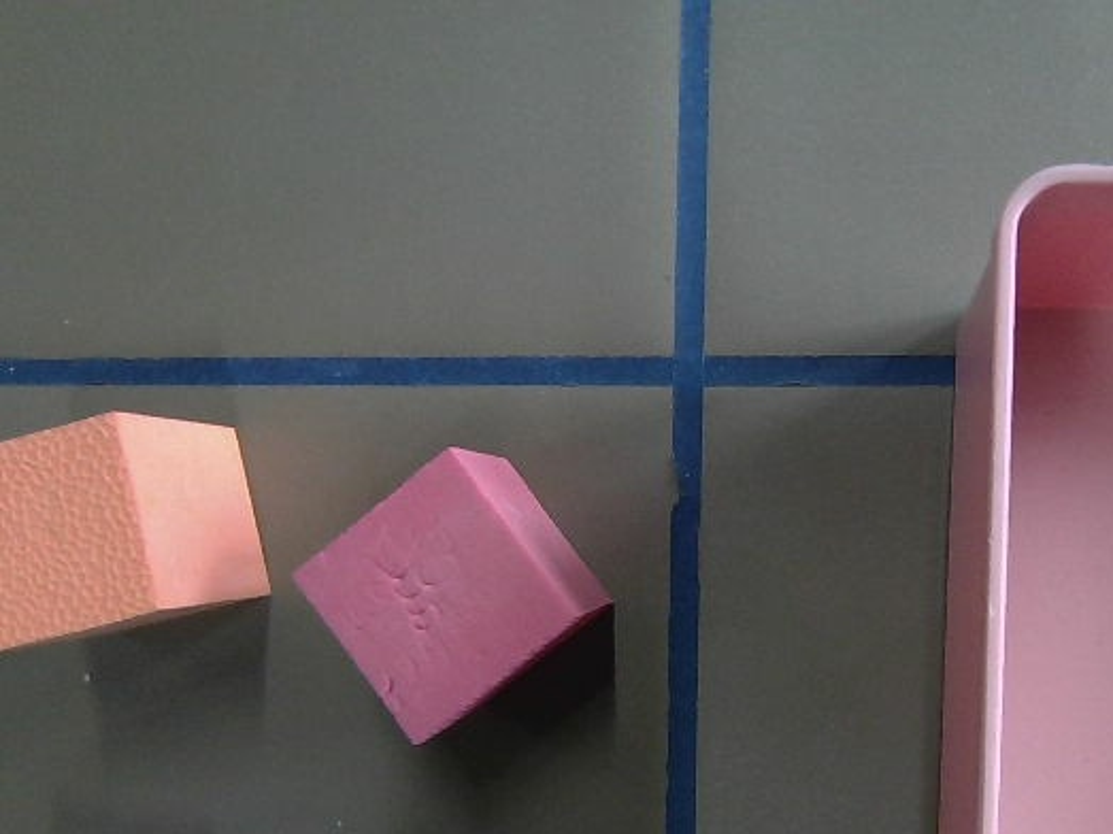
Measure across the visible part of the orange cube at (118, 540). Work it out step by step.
Real size ~ 6.1 cm
Edge pixels: (92, 417), (136, 622)
Size in the image = sqrt((136 - 92)**2 + (622 - 417)**2) = 210 px
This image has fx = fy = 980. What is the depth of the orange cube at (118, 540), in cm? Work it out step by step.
Distance from the camera = focal length * real size / size in the image = 980 * 6.1 / 210 = 28.5 cm
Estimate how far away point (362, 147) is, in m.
0.340
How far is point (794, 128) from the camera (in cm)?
32.5
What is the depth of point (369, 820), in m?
0.341
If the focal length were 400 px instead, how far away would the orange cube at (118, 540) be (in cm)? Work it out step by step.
Distance from the camera = focal length * real size / size in the image = 400 * 6.1 / 210 = 11.6 cm
